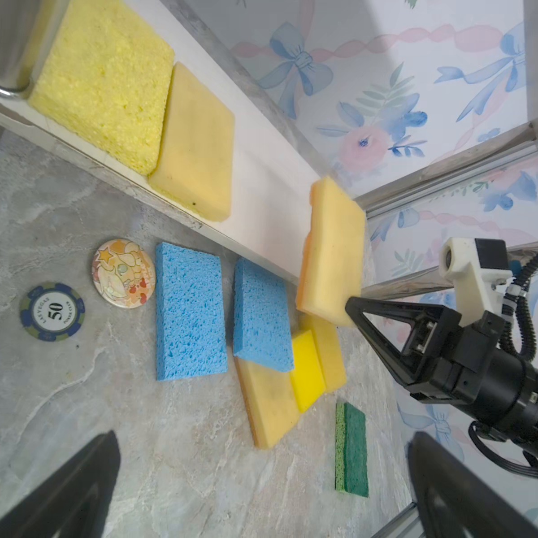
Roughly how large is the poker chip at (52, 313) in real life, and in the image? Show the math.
Real span ~ 4.0 cm
Edges: (52, 282), (52, 341)
Apparent span = 341 - 282 = 59 px
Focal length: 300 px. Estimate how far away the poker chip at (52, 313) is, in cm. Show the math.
Depth = focal length * real span / apparent span = 300 * 4.0 / 59 = 20.3 cm
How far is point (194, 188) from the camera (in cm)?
23.8
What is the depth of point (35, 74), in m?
0.17
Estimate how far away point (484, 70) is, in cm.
58.2
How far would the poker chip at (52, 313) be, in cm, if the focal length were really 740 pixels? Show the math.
Depth = focal length * real span / apparent span = 740 * 4.0 / 59 = 50.2 cm
